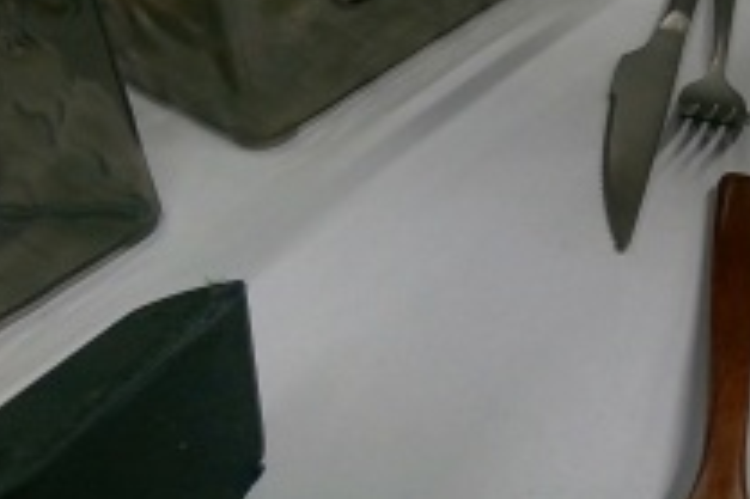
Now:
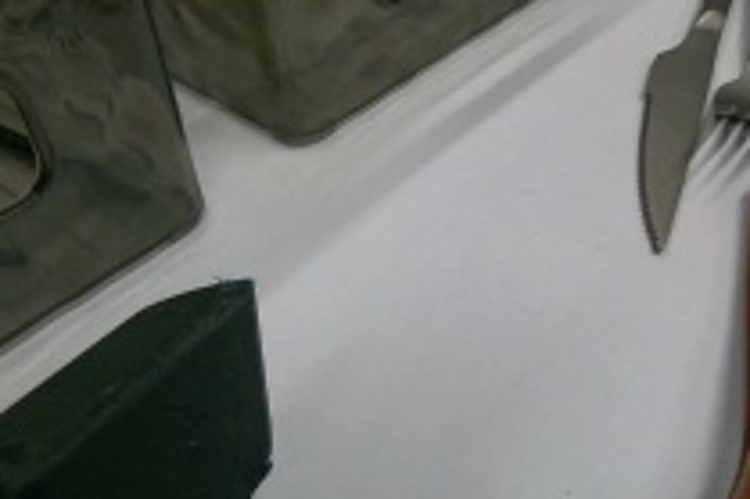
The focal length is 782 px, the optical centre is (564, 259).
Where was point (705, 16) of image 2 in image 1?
[669, 17]
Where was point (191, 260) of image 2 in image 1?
[148, 265]
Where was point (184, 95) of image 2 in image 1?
[140, 98]
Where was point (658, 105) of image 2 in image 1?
[622, 105]
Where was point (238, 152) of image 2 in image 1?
[197, 156]
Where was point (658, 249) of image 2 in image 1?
[622, 247]
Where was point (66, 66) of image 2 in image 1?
[12, 67]
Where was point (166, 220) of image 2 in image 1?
[122, 225]
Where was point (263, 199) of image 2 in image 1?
[223, 203]
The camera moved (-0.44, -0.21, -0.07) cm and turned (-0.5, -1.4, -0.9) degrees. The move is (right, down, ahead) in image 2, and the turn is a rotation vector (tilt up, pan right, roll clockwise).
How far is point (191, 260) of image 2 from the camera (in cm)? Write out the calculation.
Same point in image 1: (148, 265)
Lens distortion: small
Corrected for the turn = (148, 265) rotated by (0.5, 1.4, 0.9) degrees = (172, 252)
Shift in x = 172 - 191 = -19 px
Pixels from centre = 172 - 564 = -392 px
Depth = (focal length · move right - pixels from centre · move ahead) / shift = (782 · (-0.44) - (-392) · (-0.07)) / (-19) = (-344.08 - 27.44) / (-19) = -371.52 / (-19) = 19.6 cm
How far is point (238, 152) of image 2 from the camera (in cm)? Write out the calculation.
Same point in image 1: (197, 156)
Lens distortion: small
Corrected for the turn = (197, 156) rotated by (0.5, 1.4, 0.9) degrees = (221, 145)
Shift in x = 221 - 238 = -17 px
Pixels from centre = 221 - 564 = -343 px
Depth = (focal length · move right - pixels from centre · move ahead) / shift = (782 · (-0.44) - (-343) · (-0.07)) / (-17) = (-344.08 - 24.01) / (-17) = -368.09 / (-17) = 21.7 cm
